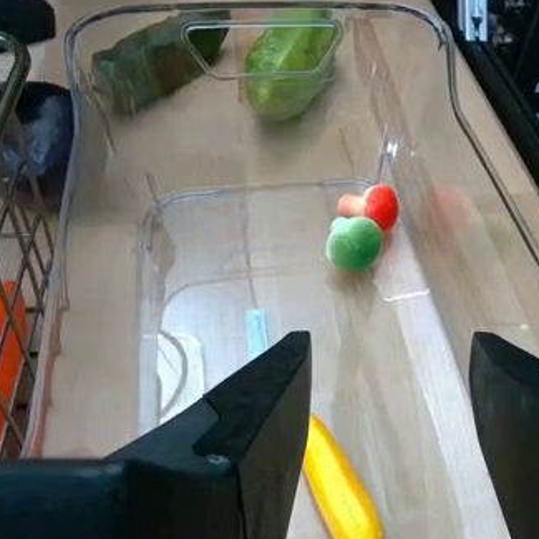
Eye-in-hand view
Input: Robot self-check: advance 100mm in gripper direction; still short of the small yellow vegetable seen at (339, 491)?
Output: no
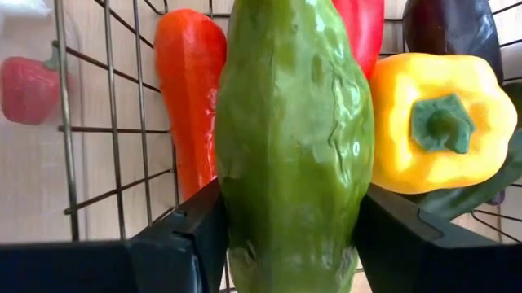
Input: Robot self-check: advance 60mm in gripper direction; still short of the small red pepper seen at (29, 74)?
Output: no
